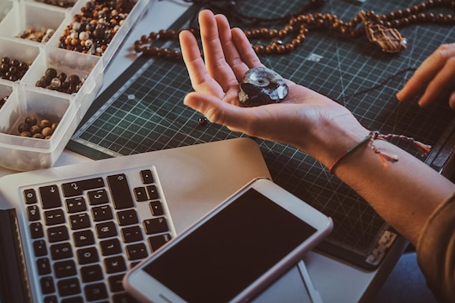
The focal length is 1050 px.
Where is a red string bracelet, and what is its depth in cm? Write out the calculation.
Position in the image: (379, 152)
Opposite edges: (329, 167), (430, 146)
Size in the image = √((430 − 329)² + (167 − 146)²) = 103 px
True size ≈ 8.5 cm
Depth = focal length × true size ÷ size in the image = 1050 × 8.5 ÷ 103 = 86.7 cm
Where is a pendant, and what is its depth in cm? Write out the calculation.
Position in the image: (384, 36)
Opposite edges: (359, 15), (403, 49)
Size in the image = √((403 − 359)² + (49 − 15)²) = 56 px
True size ≈ 5.3 cm
Depth = focal length × true size ÷ size in the image = 1050 × 5.3 ÷ 56 = 99.4 cm
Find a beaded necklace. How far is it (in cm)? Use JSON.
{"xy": [330, 21], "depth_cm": 103.0}
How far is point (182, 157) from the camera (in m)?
0.868
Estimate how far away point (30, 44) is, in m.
0.931
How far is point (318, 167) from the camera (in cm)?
88.1
